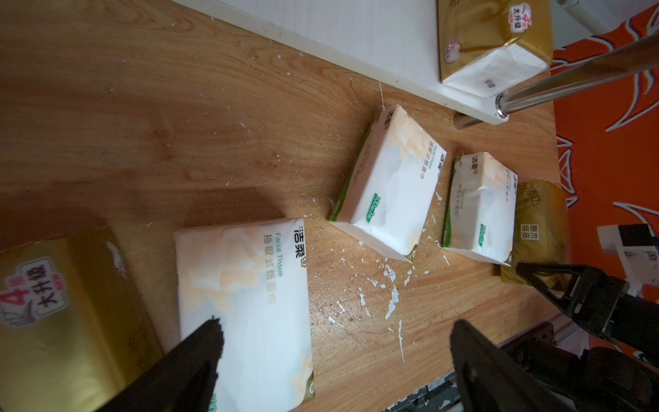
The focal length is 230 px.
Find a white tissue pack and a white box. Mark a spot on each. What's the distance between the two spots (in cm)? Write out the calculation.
White tissue pack: pixel (479, 224), depth ~ 29.8 cm
White box: pixel (383, 203), depth ~ 22.1 cm
Difference across the image ~ 14.3 cm
Depth difference = 29.8 - 22.1 = 7.7 cm
Distance = sqrt(difference across the image**2 + depth difference**2) = sqrt(14.3**2 + 7.7**2) = 16.2 cm
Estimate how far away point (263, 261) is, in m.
0.166
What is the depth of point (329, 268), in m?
0.250
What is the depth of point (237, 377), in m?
0.153
